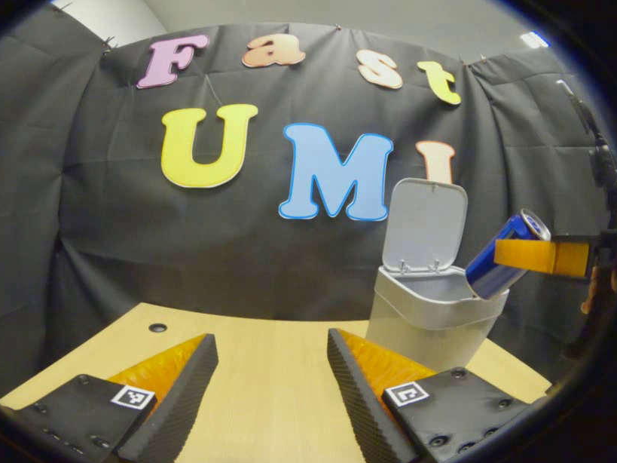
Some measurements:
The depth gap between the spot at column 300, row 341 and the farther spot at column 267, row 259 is 12 centimetres.
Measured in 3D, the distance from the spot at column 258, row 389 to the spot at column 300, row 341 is 24 centimetres.
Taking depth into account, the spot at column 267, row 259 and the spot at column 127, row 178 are 57 centimetres apart.
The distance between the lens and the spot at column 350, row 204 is 74 centimetres.
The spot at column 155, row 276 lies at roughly 67 centimetres from the camera.
